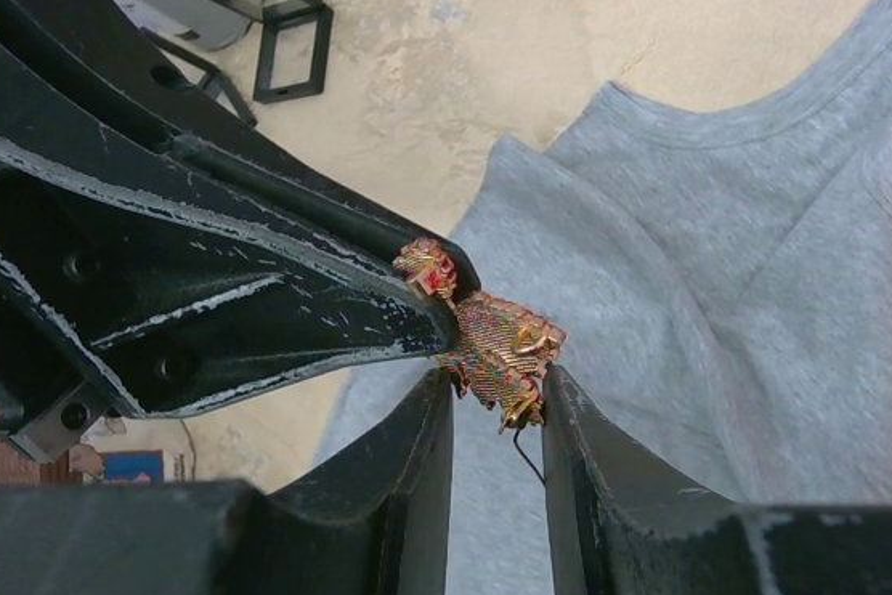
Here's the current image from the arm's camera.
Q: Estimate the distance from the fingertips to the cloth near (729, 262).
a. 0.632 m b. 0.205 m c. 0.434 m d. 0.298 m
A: b. 0.205 m
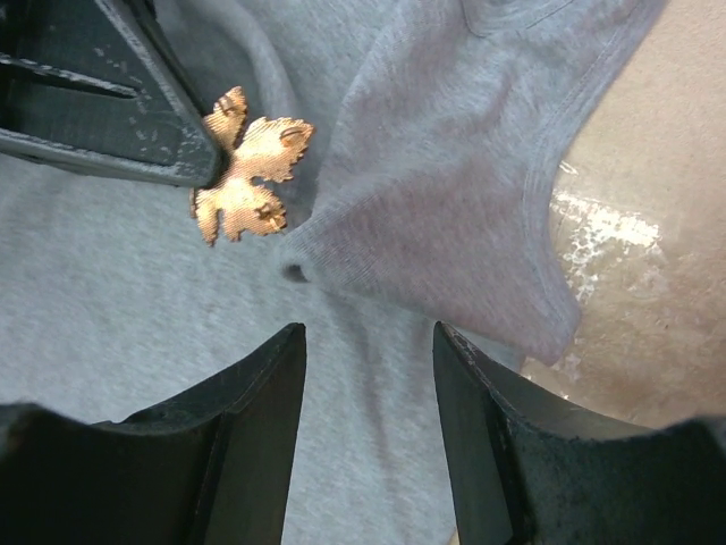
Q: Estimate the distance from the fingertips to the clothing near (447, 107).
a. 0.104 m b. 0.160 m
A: a. 0.104 m
